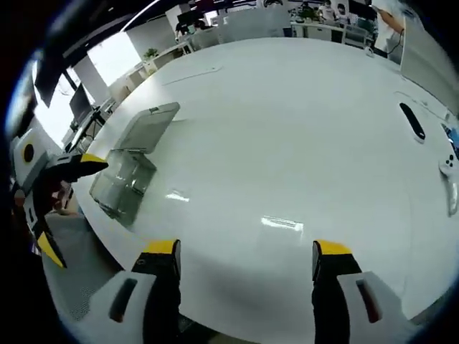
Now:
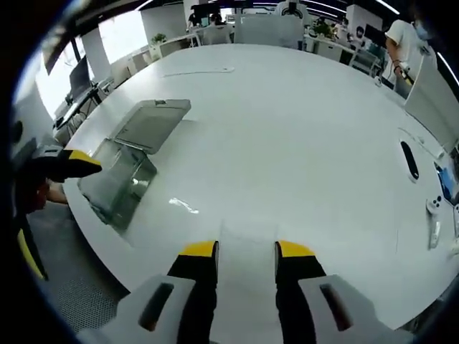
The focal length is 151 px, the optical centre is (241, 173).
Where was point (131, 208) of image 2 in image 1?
[135, 203]
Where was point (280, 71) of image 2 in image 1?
[267, 60]
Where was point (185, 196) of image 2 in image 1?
[179, 185]
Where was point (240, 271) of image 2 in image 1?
[228, 252]
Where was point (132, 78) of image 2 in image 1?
[131, 94]
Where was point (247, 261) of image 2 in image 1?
[234, 241]
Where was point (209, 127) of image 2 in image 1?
[199, 123]
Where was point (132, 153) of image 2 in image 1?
[132, 156]
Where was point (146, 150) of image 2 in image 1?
[143, 150]
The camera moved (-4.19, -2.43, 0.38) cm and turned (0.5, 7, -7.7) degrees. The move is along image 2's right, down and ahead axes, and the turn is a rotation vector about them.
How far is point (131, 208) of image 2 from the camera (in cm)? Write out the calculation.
Match in image 1: (135, 203)
Lens distortion: too large to triangulate
Depth ≈ 17.2 cm
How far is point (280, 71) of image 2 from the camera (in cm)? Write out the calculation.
Match in image 1: (267, 60)
Lens distortion: too large to triangulate
Depth ≈ 40.3 cm
